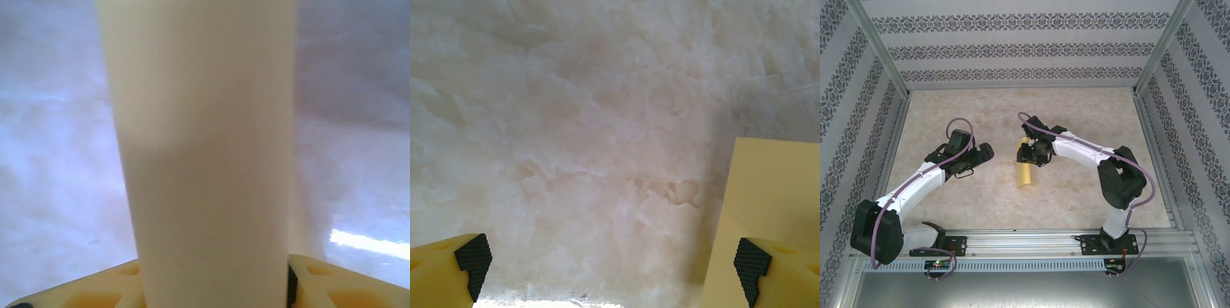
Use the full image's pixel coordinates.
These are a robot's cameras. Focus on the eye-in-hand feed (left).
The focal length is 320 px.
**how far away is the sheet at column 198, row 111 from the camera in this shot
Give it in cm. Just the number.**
5.1

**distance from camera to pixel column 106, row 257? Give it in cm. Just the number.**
22.8

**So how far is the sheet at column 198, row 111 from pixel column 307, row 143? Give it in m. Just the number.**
0.103

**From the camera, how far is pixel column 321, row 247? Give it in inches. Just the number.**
6.1

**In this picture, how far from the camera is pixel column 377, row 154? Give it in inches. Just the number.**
5.2

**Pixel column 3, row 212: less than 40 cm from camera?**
yes

